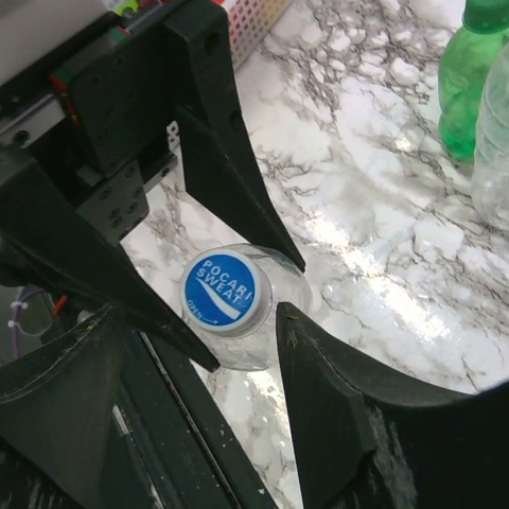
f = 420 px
(1) Should someone push the green bottle near (492, 21) rightward, as the camera sees it, to bring it within the gripper's reach?
Options: no | yes
Solution: no
(2) In a depth map from this camera where larger values mean farther, would the green bottle near (492, 21) have a smaller value than the cap near (226, 292)?
Options: yes | no
Solution: no
(3) Numbering the items starting from the image's left edge, which gets number 1, the cap near (226, 292) or the green bottle near (492, 21)?
Options: the green bottle | the cap
Solution: the cap
(4) Cropping away the upper part of the picture bit by bit, which of the green bottle near (492, 21) or the cap near (226, 292) is the last to remain?
Options: the green bottle | the cap
Solution: the cap
(5) In a Cartesian frame with y pointing up over the image, would subtracting the y of the cap near (226, 292) from the y of the green bottle near (492, 21) give a negative or positive number?
Options: negative | positive
Solution: positive
